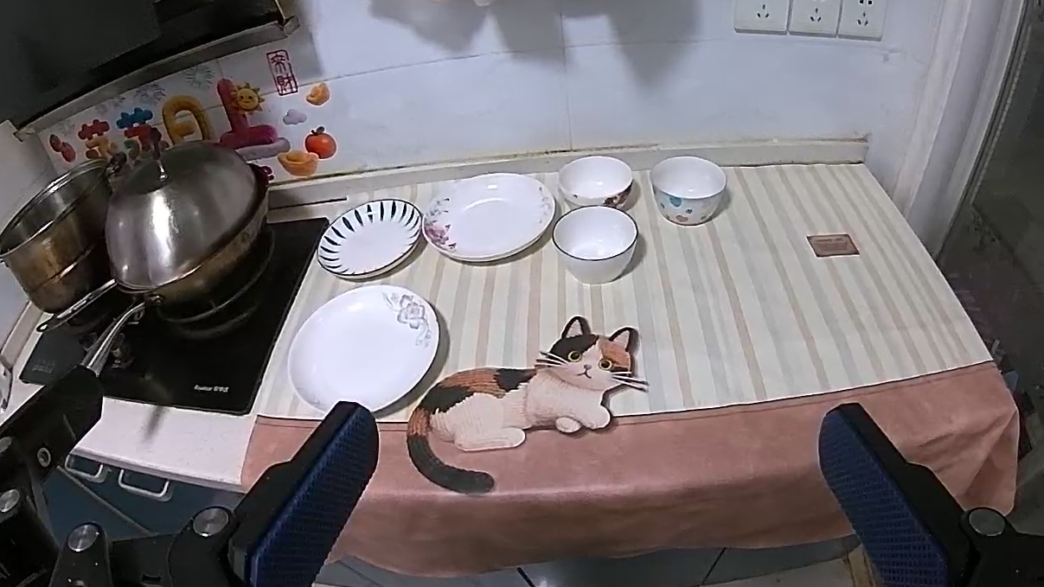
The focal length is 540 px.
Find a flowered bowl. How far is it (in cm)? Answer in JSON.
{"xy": [595, 181], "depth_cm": 88.7}
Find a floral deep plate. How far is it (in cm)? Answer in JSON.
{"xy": [489, 216], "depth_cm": 87.7}
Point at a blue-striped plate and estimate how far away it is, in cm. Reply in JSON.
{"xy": [370, 238], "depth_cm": 85.0}
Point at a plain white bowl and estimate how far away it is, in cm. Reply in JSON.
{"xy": [595, 244], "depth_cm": 79.3}
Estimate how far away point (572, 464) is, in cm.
55.9
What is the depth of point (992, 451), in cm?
57.1
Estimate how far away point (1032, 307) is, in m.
0.640
